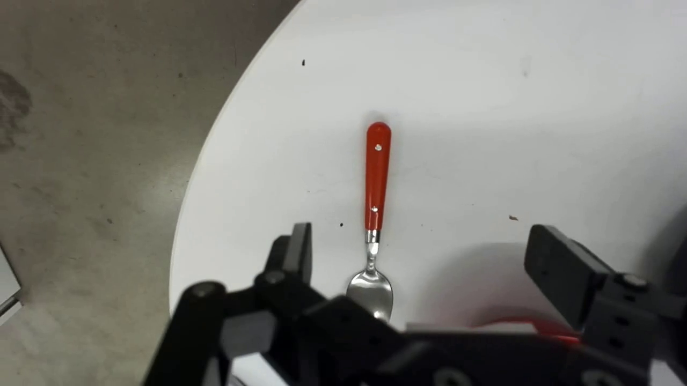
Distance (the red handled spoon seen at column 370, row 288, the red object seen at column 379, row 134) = 0.138m
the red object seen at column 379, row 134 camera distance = 0.276m
